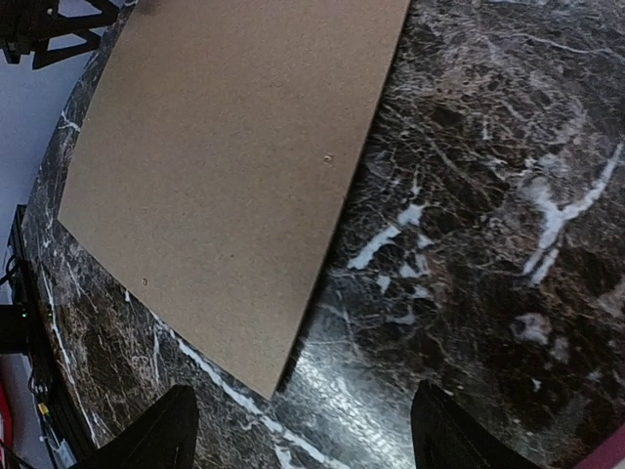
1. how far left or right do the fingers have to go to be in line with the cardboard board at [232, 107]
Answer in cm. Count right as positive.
-4.1
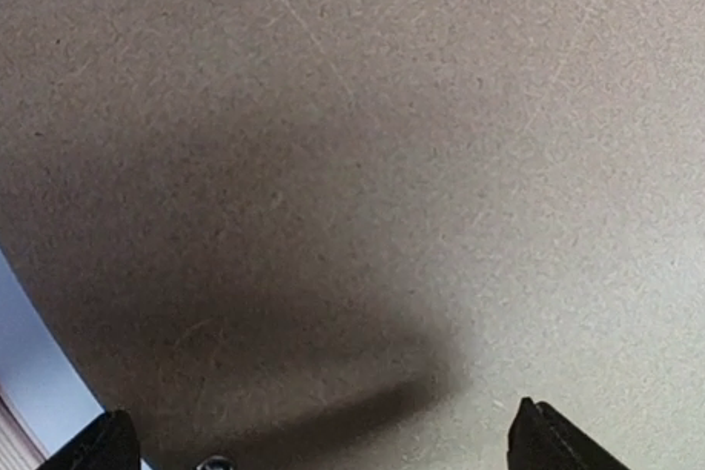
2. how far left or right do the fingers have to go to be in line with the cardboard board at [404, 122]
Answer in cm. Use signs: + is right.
1.6
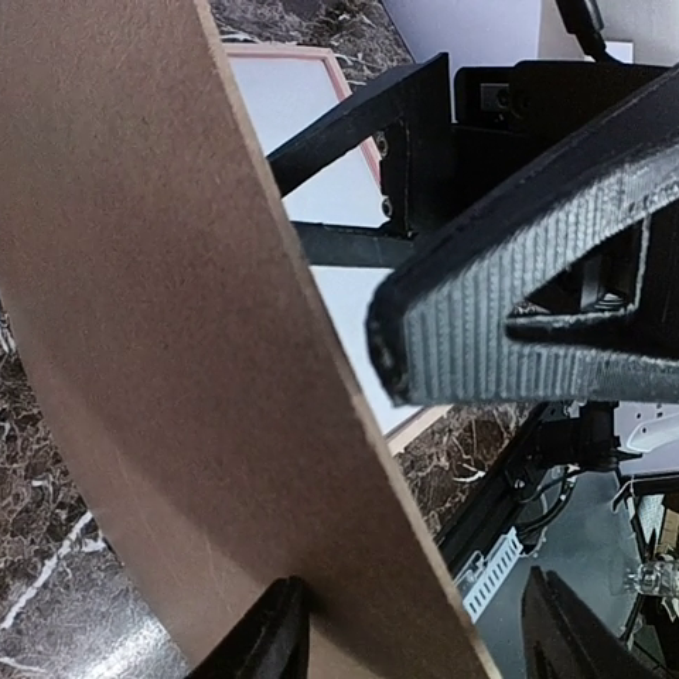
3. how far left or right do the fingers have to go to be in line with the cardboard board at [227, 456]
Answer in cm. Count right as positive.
-3.7
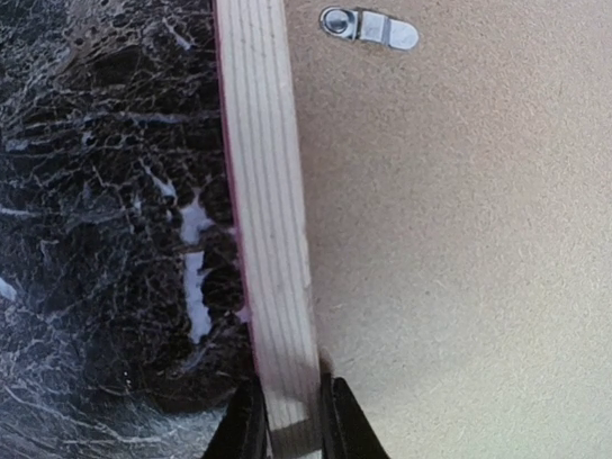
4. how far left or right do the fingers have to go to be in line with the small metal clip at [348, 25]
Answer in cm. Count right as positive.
1.4
